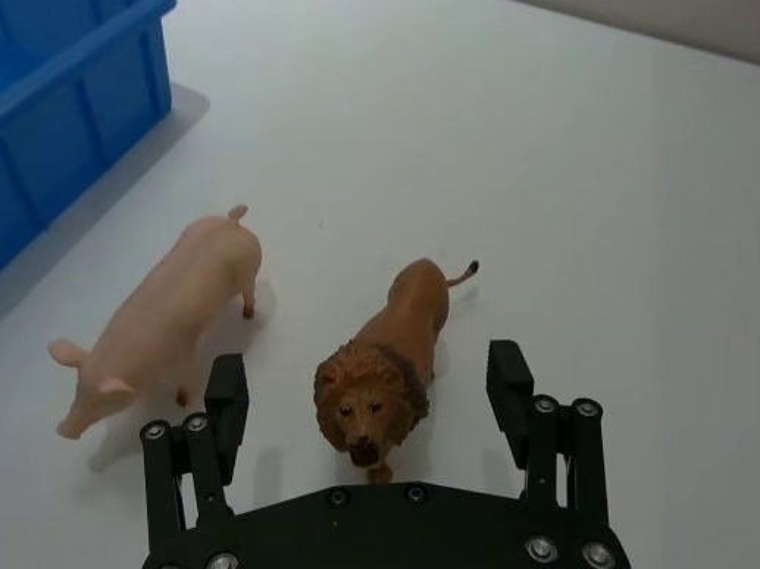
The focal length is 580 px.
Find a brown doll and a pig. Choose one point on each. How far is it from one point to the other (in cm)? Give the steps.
Brown doll: at (371, 385), depth ≈ 16.6 cm
Pig: at (144, 344), depth ≈ 18.1 cm
Difference across the image ≈ 7.1 cm
Depth difference = 18.1 − 16.6 = 1.5 cm
Straight-line distance = √(difference across the image² + depth difference²) = √(7.1² + 1.5²) = 7.3 cm
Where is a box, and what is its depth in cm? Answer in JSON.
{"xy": [24, 58], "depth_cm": 34.3}
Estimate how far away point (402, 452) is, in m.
0.21
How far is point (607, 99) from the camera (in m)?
0.37
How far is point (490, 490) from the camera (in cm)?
20.4
